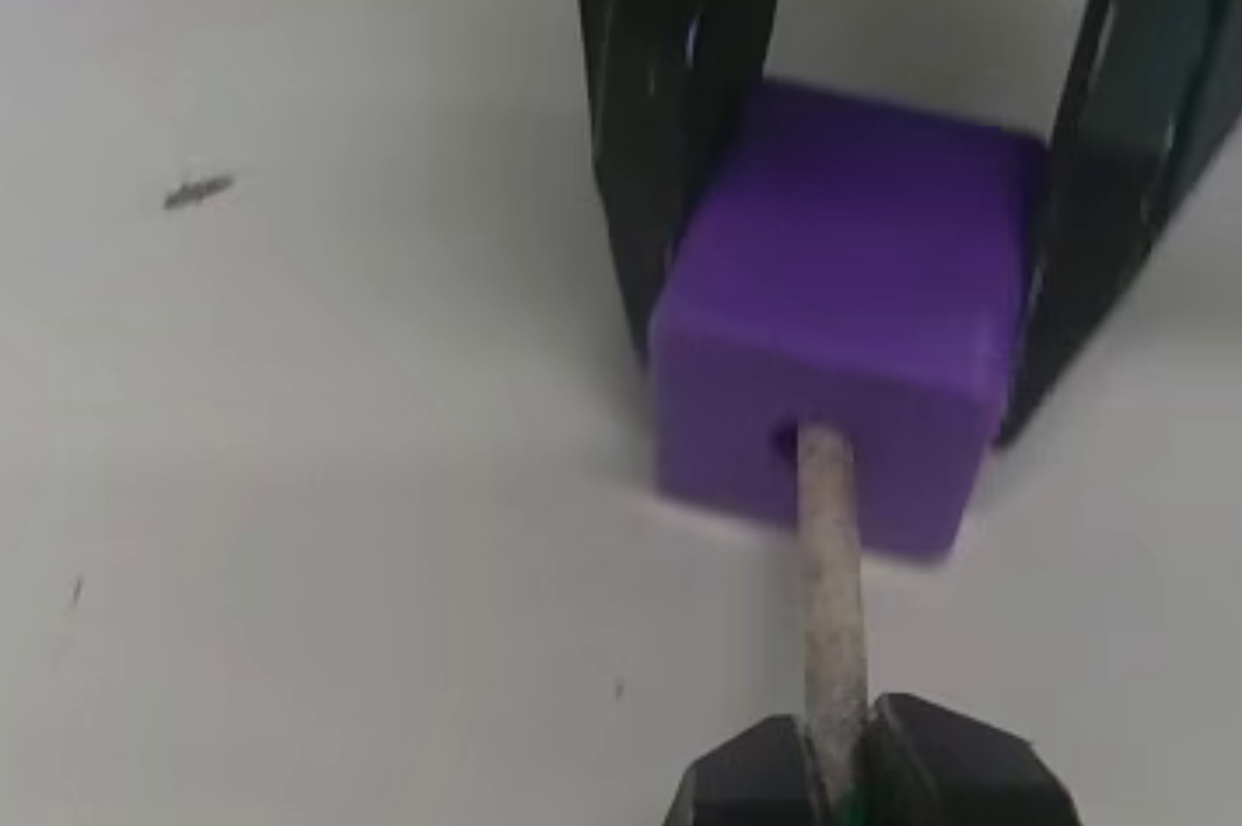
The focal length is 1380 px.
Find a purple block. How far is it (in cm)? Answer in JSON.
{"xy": [841, 295], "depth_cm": 11.0}
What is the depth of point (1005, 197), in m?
0.115
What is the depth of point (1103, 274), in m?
0.109
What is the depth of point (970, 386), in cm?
10.7
